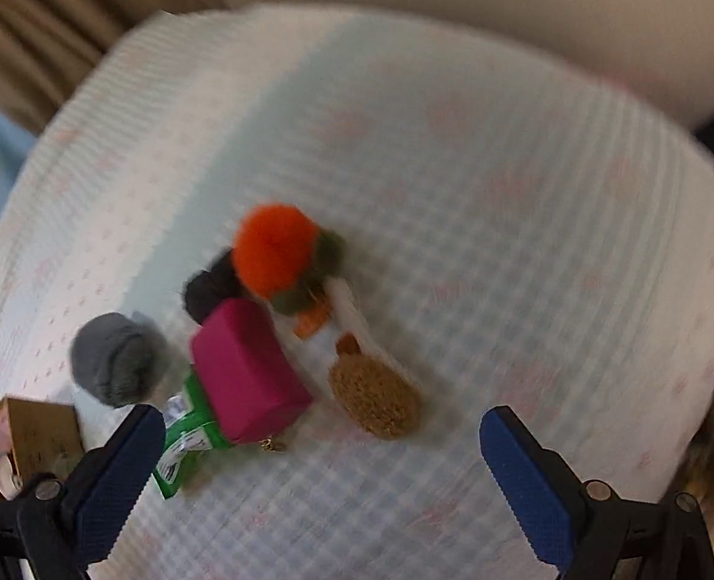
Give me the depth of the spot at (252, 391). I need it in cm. 23.2 cm
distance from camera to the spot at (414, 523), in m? 0.212 m
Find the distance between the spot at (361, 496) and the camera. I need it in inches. 9.0 in
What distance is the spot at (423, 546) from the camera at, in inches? 8.1 in
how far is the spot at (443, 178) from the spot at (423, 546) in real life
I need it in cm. 27.3 cm
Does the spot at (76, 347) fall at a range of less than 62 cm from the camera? Yes
